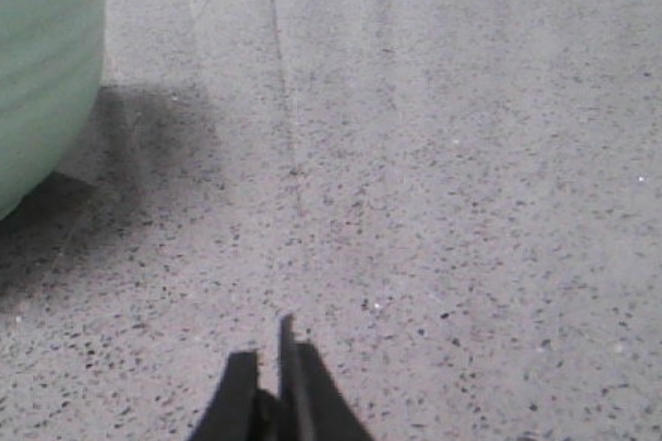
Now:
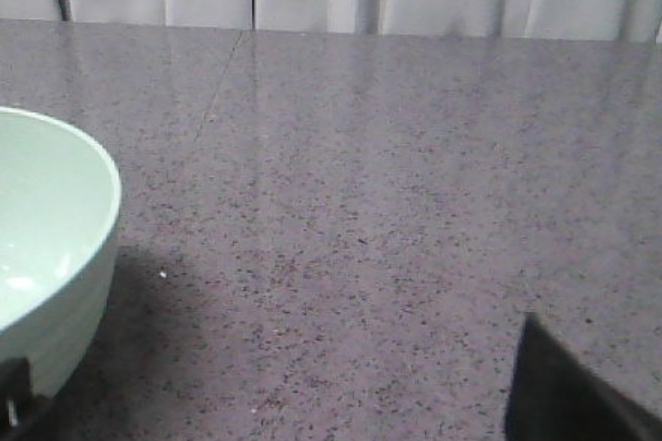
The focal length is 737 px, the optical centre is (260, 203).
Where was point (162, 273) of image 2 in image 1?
[174, 98]
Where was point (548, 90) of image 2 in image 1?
out of view
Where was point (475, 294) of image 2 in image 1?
[516, 73]
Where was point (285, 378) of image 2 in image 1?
[310, 156]
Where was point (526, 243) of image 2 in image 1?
[570, 31]
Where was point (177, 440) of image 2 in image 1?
[195, 212]
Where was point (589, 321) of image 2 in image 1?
[648, 78]
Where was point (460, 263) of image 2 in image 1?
[497, 54]
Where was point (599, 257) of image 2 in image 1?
[654, 31]
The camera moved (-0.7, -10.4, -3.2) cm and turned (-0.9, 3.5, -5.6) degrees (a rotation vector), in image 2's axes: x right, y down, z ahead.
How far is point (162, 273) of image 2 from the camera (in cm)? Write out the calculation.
In image 1: (174, 98)
Lens distortion: small
With the camera's turn undone = (174, 98) rotated by (0.9, -3.5, 5.6) degrees = (139, 75)
Disparity in y = 75 - 273 = -198 px
Pixels from centre = 75 - 203 = -128 px
Depth = (focal length * move down - pixels from centre * move ahead) / disparity = (737 * (-10.4) - (-128) * (-3.2)) / (-198) = (-7664.8 - 409.6) / (-198) = -8074.4 / (-198) = 40.8 cm
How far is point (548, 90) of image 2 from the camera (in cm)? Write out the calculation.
In image 1: out of view, so can't triangulate
Depth ~ 61.2 cm
